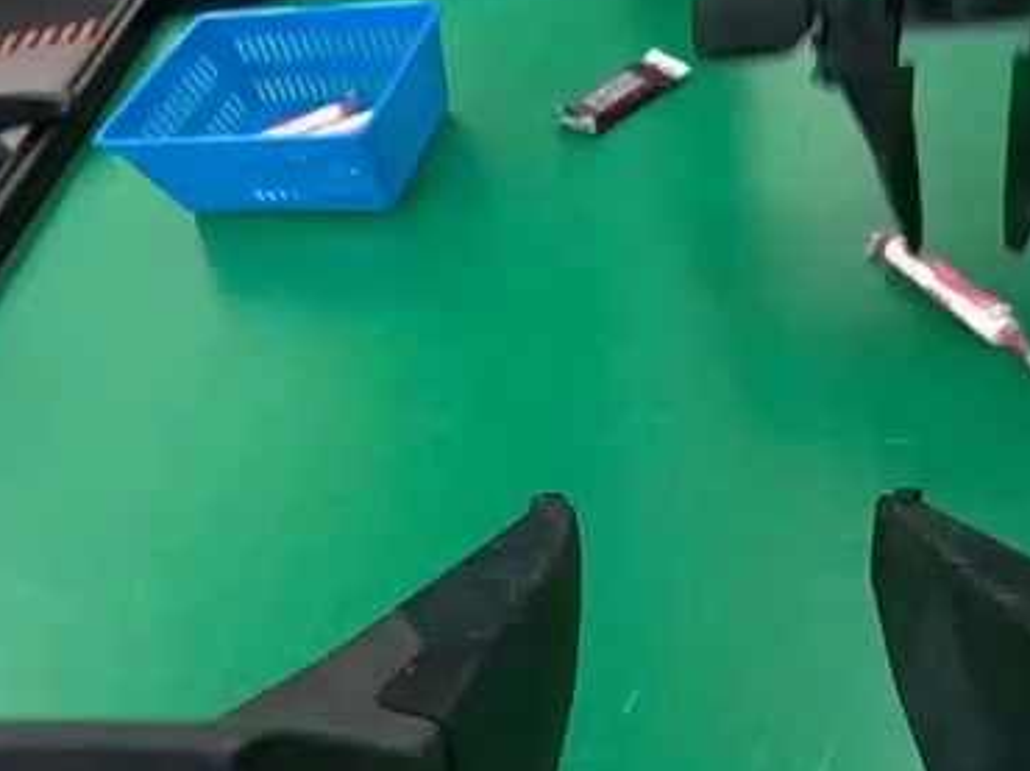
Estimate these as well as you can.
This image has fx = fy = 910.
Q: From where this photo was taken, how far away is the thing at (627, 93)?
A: 18.0 inches
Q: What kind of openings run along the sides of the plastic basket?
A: The basket's sides have rows of narrow slots.
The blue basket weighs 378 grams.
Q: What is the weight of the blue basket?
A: The blue basket weighs 378 grams.
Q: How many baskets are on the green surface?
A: There is one basket on the green surface.
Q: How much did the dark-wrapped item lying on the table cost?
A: Can't tell from the photo.
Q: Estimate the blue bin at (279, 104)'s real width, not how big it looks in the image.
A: 6.3 inches
